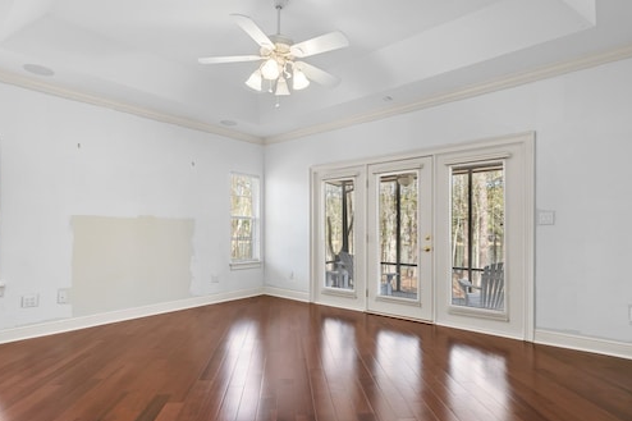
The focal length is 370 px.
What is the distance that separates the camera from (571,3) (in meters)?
3.17

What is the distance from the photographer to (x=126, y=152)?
4.89m

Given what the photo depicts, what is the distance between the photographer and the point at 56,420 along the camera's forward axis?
2.16m

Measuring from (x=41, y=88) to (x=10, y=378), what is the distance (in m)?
3.05

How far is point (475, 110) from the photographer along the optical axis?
4.38 m

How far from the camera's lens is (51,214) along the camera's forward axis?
4197 mm

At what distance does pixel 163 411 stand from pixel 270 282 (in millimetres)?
4204

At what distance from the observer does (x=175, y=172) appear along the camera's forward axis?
5420 mm

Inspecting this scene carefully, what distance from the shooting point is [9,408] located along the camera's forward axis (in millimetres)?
2311

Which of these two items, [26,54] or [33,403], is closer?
[33,403]

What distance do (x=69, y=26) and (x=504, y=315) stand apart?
5.35 meters

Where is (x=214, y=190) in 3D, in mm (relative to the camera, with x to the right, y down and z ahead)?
(-1602, -312, 5898)

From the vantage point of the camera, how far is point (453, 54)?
3918mm

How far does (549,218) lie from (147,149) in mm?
4905

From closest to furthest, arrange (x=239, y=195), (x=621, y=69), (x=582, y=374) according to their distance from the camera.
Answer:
(x=582, y=374) < (x=621, y=69) < (x=239, y=195)

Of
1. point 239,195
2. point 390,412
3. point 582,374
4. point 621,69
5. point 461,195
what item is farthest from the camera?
point 239,195

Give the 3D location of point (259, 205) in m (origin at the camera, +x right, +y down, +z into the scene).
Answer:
(-1.01, -0.08, 6.62)

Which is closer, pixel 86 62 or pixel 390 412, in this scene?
pixel 390 412

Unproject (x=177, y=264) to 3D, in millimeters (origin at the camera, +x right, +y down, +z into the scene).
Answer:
(-2011, 785, 5357)

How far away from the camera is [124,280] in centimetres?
479

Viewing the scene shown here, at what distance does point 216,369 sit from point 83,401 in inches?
37.4

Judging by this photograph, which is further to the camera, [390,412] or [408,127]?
[408,127]

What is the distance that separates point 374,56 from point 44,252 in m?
4.33
